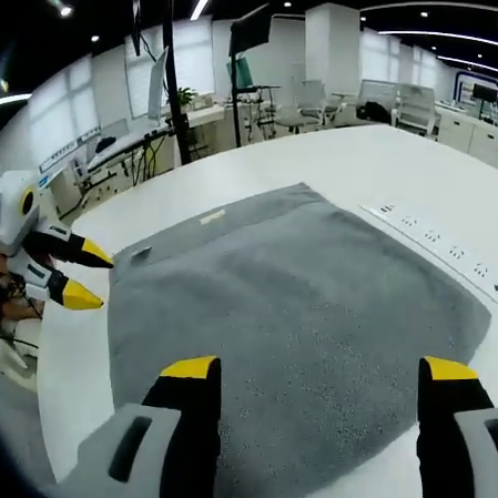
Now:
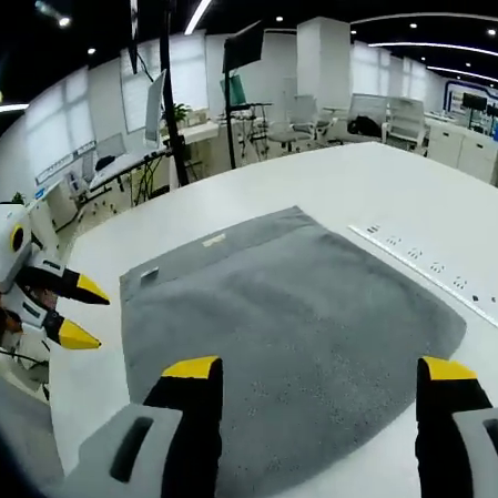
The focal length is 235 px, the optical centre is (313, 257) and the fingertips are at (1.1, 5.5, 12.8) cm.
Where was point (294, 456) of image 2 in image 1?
[295, 466]
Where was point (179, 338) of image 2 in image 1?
[169, 321]
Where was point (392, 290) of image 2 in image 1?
[409, 273]
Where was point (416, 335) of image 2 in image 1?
[436, 326]
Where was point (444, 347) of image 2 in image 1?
[468, 339]
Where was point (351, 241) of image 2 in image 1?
[363, 219]
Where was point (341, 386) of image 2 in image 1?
[351, 386]
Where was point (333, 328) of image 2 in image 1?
[343, 316]
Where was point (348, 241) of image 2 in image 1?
[361, 219]
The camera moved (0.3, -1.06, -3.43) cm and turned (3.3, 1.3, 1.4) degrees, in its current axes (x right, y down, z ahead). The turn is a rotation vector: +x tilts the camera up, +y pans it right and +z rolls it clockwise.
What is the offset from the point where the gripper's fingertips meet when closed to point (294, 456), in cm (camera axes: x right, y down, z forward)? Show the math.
Same point in image 1: (295, 466)
Lens distortion: too large to triangulate
Estimated depth ≈ 13.8 cm
Right of the camera ≈ -1.5 cm
Down from the camera ≈ 16.0 cm
Offset = (right, down, depth) − fingertips = (-1.5, 16.0, 13.8) − (1.1, 5.5, 12.8) = (-2.6, 10.5, 1.0) cm
Between the fingers? no
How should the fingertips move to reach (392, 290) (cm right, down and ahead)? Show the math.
Same point in image 1: (409, 273)
Lens distortion: too large to triangulate
Estimated depth ≈ 27.9 cm
Right of the camera ≈ 9.8 cm
Down from the camera ≈ 4.0 cm
Offset = (right, down, depth) − fingertips = (9.8, 4.0, 27.9) − (1.1, 5.5, 12.8) = (8.7, -1.5, 15.1) cm
Between the fingers? no
